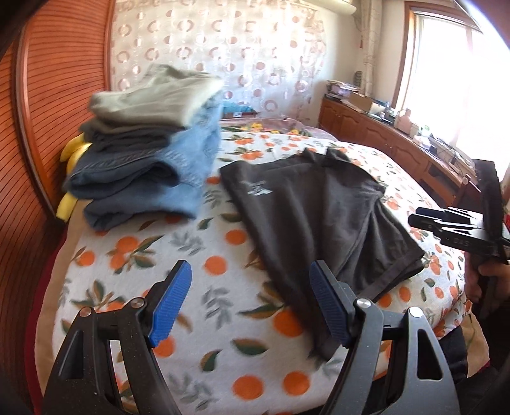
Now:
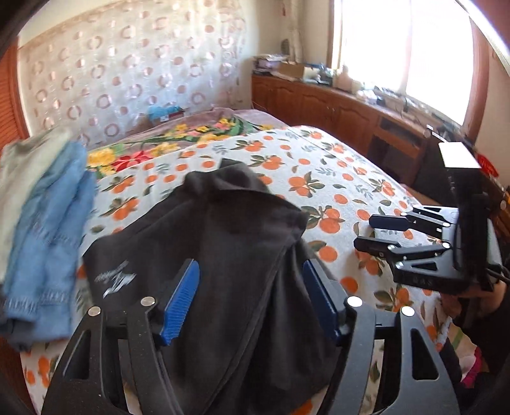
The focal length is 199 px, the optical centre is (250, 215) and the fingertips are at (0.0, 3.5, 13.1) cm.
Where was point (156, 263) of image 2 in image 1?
[291, 188]
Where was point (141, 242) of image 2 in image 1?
[274, 174]
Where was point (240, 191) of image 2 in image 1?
[348, 165]
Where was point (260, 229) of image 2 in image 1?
[360, 187]
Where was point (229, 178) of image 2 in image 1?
[339, 156]
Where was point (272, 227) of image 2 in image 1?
[366, 187]
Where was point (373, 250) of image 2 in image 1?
[424, 223]
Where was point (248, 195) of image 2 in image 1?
[352, 167]
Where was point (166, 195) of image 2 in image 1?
[287, 156]
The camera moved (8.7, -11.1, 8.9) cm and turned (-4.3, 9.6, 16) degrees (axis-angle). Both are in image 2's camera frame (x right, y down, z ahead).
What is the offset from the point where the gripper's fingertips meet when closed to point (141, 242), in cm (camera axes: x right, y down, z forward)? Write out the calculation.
Same point in image 1: (274, 174)
Lens distortion: too large to triangulate
Depth ~ 18.6 cm
Right of the camera ~ -11.6 cm
Down from the camera ~ 2.9 cm
Offset = (right, down, depth) - fingertips = (-11.6, 2.9, 18.6) - (0.0, 3.5, 13.1) = (-11.6, -0.6, 5.5) cm
Is that point where the fingertips would close? no
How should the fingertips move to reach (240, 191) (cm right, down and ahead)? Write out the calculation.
Same point in image 1: (348, 165)
Lens distortion: too large to triangulate
Depth ~ 20.7 cm
Right of the camera = (x - centre x) * depth / focal length = (240 - 250) * 20.7 / 199 = -1.0 cm
Down from the camera = (y - centre y) * depth / focal length = (191 - 215) * 20.7 / 199 = -2.5 cm
Offset = (right, down, depth) - fingertips = (-1.0, -2.5, 20.7) - (0.0, 3.5, 13.1) = (-1.0, -6.0, 7.6) cm
Is that point where the fingertips would close? no
